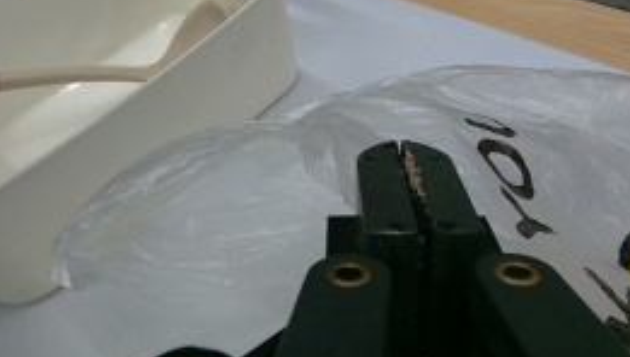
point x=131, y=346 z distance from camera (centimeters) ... 30.0
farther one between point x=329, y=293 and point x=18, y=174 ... point x=18, y=174
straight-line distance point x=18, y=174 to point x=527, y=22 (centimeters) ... 38.9
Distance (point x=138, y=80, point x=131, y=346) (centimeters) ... 21.2
